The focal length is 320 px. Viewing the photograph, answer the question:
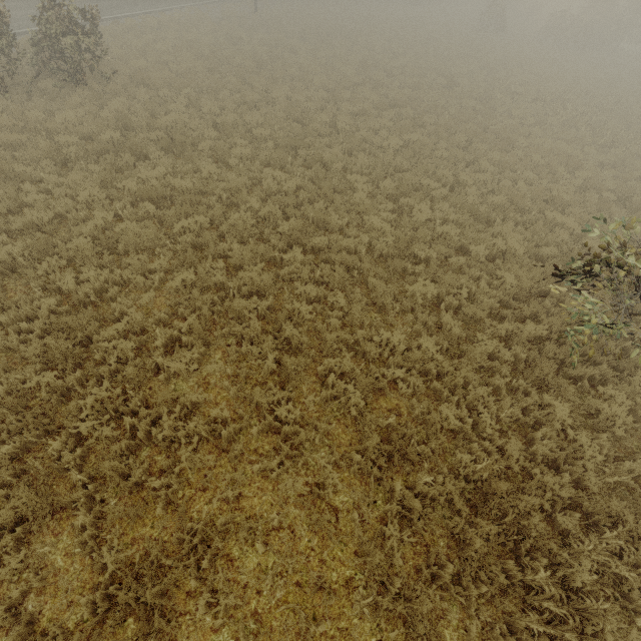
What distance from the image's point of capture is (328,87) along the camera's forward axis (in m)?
17.1

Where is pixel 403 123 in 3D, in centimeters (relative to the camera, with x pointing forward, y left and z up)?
(1448, -373, 889)

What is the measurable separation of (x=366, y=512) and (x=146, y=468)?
3.37 metres

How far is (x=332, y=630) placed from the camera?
4.06m

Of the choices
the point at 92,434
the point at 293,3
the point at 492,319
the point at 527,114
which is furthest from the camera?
the point at 293,3

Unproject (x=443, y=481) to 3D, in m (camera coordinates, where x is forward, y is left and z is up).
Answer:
(5.12, -1.96, -2.57)

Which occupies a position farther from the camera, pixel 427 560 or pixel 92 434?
pixel 92 434

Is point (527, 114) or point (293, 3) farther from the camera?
point (293, 3)

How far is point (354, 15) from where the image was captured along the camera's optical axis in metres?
32.1

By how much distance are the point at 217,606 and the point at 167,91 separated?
1722cm

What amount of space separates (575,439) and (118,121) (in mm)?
15509

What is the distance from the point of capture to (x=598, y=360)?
7.11 meters

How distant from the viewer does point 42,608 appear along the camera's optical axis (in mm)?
3885

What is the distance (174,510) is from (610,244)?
8118 millimetres

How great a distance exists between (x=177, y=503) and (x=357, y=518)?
8.70 ft

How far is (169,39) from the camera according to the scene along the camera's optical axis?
18.7 metres

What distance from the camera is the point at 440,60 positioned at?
76.8 ft

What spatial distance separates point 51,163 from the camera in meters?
9.45

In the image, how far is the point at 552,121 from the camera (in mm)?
17438

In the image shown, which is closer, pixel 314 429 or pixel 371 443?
pixel 371 443

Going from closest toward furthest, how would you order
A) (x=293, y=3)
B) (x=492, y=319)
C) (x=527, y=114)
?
(x=492, y=319) < (x=527, y=114) < (x=293, y=3)
